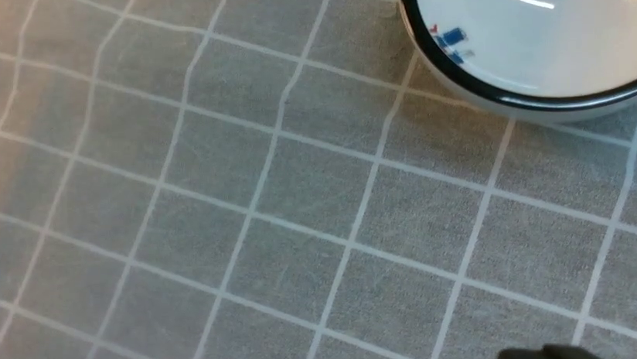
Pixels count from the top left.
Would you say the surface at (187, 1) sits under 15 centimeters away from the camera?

no

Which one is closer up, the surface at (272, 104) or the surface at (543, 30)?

surface at (543, 30)

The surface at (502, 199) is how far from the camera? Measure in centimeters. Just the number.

29.7

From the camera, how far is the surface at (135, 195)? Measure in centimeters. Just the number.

33.2

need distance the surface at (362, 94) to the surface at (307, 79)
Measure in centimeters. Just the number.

2.8

